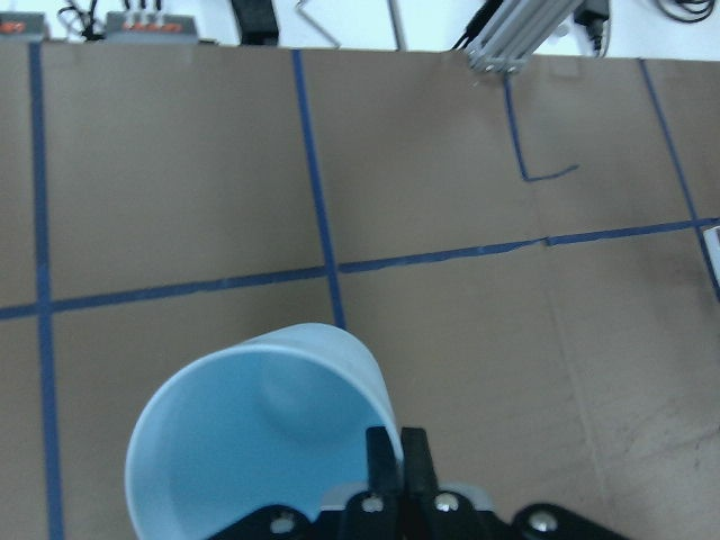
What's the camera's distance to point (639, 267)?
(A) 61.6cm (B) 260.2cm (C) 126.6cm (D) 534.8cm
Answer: A
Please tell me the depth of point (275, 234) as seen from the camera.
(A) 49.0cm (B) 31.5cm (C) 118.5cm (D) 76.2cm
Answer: A
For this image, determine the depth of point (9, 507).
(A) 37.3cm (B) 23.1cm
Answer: A
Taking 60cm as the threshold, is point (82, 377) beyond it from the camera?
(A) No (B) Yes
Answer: A
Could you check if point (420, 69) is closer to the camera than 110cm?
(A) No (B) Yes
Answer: B
